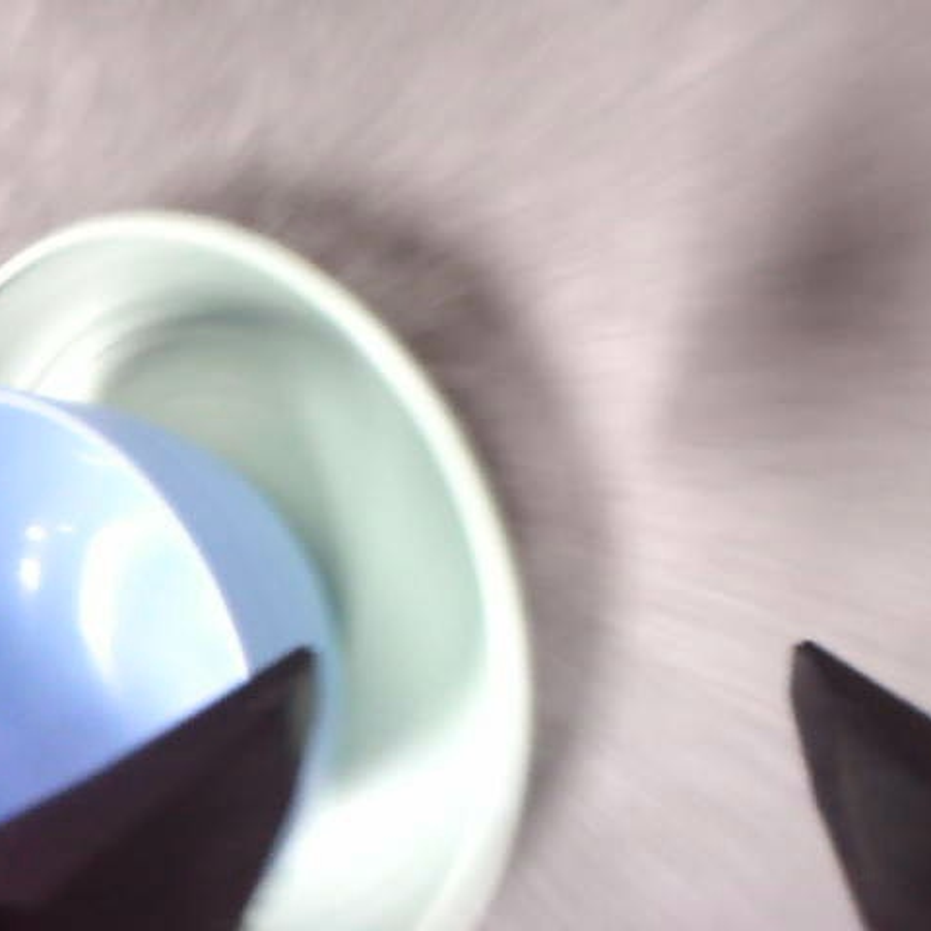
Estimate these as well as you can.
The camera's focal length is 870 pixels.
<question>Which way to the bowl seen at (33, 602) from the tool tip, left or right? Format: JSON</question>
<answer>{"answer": "left"}</answer>
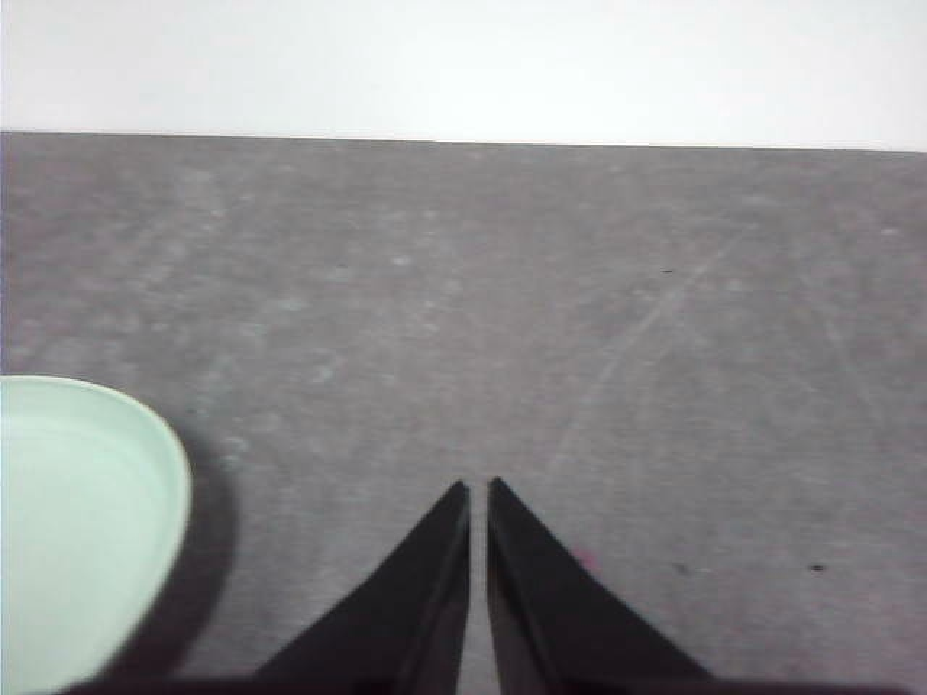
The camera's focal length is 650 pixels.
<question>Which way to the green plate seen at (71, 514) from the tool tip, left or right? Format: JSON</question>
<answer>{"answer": "left"}</answer>
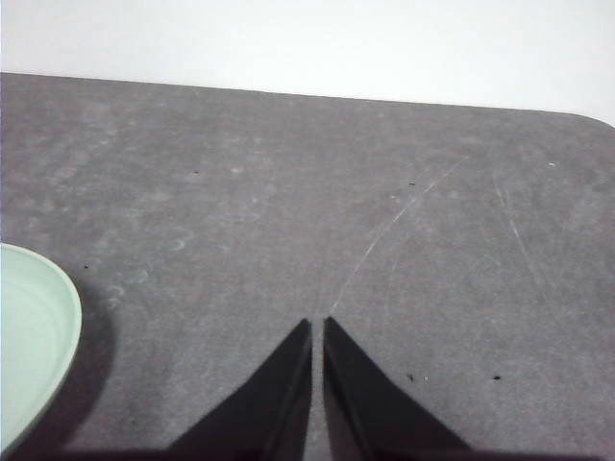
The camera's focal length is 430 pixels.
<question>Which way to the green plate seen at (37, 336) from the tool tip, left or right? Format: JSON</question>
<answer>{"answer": "left"}</answer>
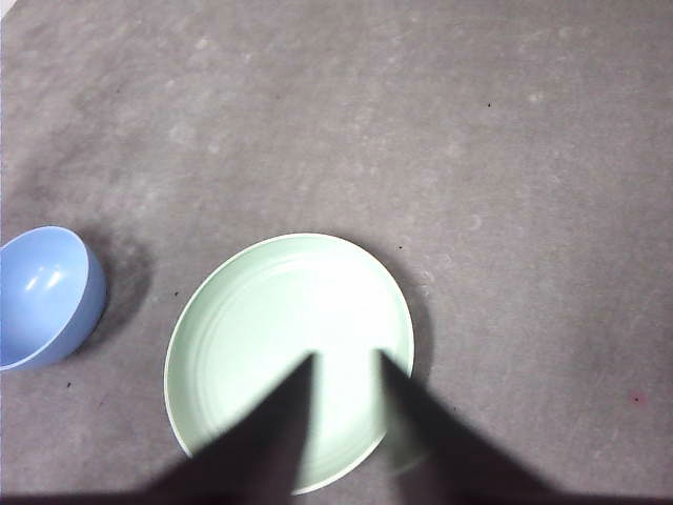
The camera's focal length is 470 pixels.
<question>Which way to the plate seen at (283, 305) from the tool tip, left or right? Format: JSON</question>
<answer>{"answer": "left"}</answer>
